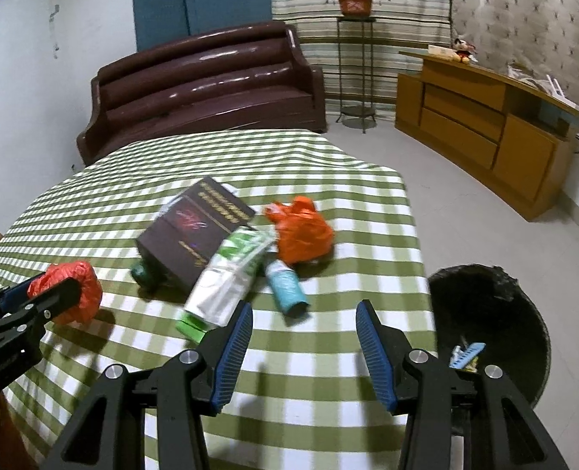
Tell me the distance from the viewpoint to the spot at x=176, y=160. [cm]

42.8 centimeters

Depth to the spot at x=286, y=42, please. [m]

1.871 meters

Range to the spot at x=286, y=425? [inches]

4.4 inches

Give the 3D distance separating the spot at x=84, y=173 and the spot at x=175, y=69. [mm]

1806 millimeters

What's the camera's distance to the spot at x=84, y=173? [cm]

48.8 centimeters

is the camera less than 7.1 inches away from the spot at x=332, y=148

No

